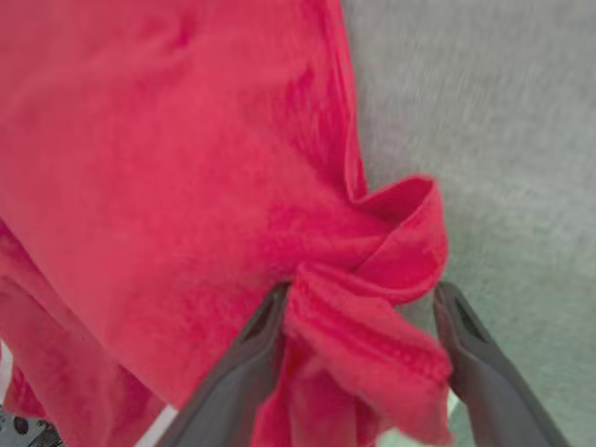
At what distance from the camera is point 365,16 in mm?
114

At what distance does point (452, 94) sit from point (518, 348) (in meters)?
0.084

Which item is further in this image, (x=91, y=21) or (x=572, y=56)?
(x=91, y=21)

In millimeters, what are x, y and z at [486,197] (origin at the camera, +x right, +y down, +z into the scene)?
(60, -8, 105)

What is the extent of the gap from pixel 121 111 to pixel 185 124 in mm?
31

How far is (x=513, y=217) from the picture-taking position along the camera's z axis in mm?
102

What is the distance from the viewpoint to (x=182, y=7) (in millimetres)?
137

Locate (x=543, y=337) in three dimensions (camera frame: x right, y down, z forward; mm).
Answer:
(78, 36, 101)

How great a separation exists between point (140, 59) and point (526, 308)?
0.540 feet

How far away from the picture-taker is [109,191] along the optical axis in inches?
5.88

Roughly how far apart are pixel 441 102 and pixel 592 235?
6.2 cm

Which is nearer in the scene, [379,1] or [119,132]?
[379,1]

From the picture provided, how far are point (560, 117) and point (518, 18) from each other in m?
0.033

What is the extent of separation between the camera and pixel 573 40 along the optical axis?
0.095 m

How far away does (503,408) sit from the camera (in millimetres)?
61

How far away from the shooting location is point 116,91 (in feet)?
0.489

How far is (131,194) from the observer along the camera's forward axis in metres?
0.146

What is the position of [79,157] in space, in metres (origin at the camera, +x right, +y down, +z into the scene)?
(-0.086, -0.026, 0.154)

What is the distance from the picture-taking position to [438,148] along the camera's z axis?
0.357 feet

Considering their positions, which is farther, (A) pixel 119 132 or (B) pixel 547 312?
(A) pixel 119 132
